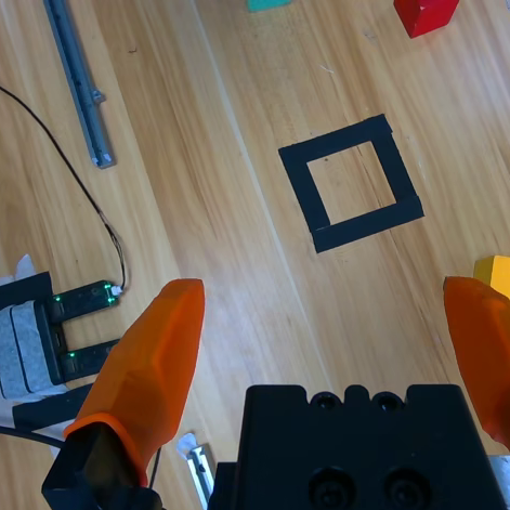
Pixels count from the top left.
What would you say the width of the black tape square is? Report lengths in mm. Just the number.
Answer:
100
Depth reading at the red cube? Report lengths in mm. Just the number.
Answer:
373
